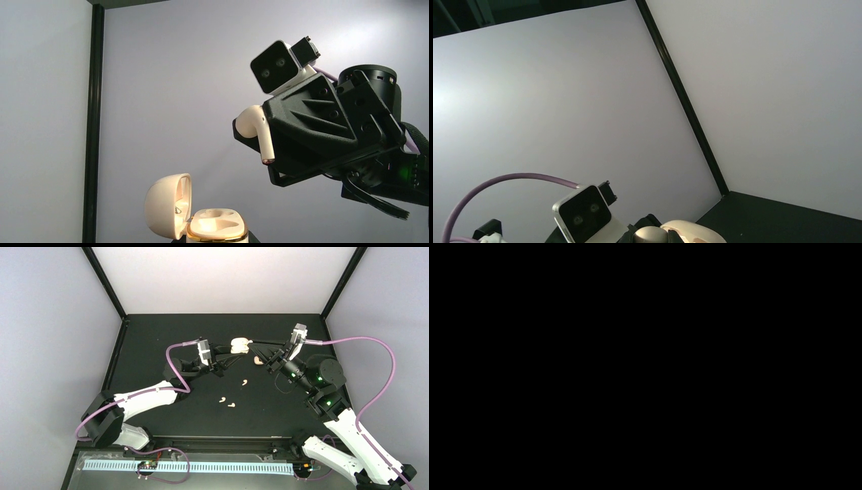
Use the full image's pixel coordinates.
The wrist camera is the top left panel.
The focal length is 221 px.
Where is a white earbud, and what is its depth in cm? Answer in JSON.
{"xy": [254, 126], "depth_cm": 10.9}
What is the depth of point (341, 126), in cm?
14.2
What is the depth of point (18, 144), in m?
0.526
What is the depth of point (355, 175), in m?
0.202
